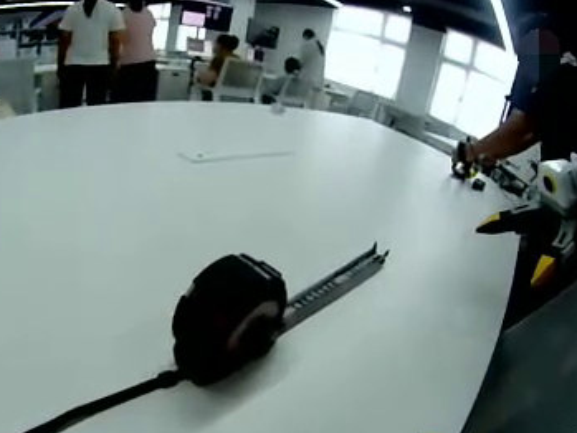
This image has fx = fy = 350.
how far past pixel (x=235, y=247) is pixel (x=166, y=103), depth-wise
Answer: With pixel (x=235, y=247) set to zero depth, pixel (x=166, y=103) sits at 30.5 in.
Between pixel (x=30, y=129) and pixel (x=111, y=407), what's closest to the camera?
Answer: Comparing pixel (x=30, y=129) with pixel (x=111, y=407), the nearer to the camera is pixel (x=111, y=407).
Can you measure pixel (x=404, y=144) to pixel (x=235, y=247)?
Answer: Measured in 3D, the distance from pixel (x=404, y=144) to pixel (x=235, y=247) is 60.0 in.
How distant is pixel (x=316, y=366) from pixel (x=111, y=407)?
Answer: Measured in 3D, the distance from pixel (x=111, y=407) to pixel (x=316, y=366) is 6.6 in.
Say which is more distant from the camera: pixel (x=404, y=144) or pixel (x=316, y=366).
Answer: Of the two, pixel (x=404, y=144) and pixel (x=316, y=366), the farther is pixel (x=404, y=144).
